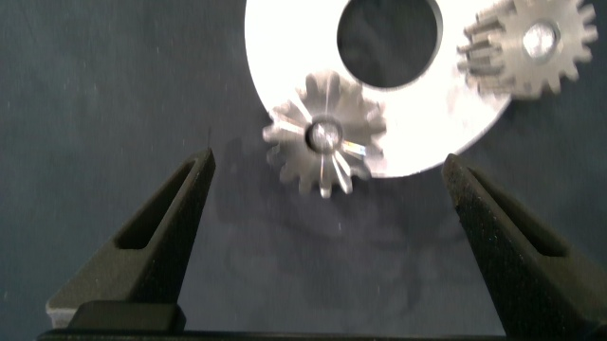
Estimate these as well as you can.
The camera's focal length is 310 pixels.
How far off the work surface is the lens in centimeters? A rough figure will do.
16 centimeters
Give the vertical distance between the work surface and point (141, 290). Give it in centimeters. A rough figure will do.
11 centimeters
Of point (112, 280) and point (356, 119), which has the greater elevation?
point (112, 280)
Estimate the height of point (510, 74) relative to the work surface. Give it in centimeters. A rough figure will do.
4 centimeters
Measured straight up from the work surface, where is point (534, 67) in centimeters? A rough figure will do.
4 centimeters
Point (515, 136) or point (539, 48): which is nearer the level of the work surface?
point (515, 136)
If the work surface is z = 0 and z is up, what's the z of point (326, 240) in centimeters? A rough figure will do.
0 centimeters
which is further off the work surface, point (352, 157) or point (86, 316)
point (86, 316)
